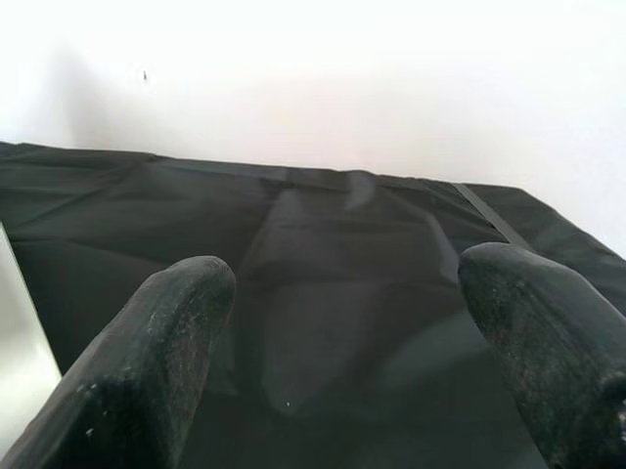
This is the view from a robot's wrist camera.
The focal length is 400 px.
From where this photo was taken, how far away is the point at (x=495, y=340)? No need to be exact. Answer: The point at (x=495, y=340) sits about 0.09 m away.
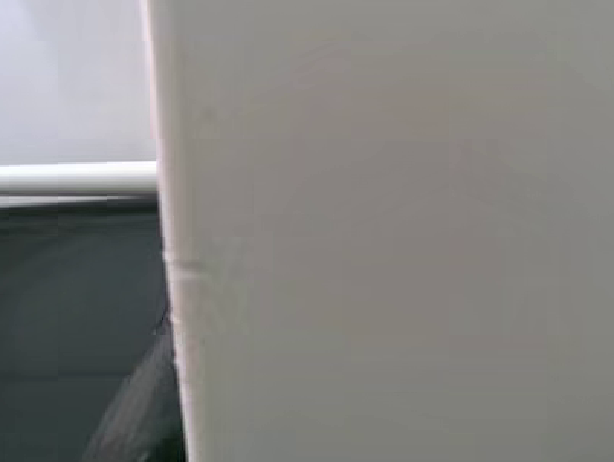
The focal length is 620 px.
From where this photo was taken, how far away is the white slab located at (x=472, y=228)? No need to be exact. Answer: The white slab located at (x=472, y=228) sits about 0.05 m away.
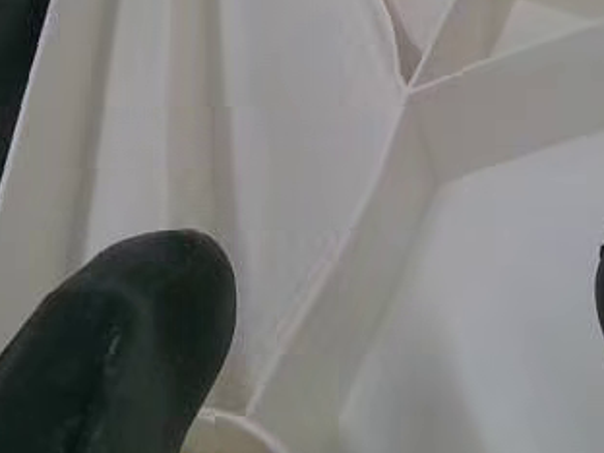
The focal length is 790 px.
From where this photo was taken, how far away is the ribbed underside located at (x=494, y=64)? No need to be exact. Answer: The ribbed underside located at (x=494, y=64) sits about 0.19 m away.
